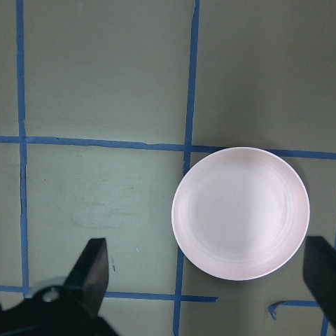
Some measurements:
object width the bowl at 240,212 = 19.9 cm.
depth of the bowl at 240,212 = 49.2 cm.
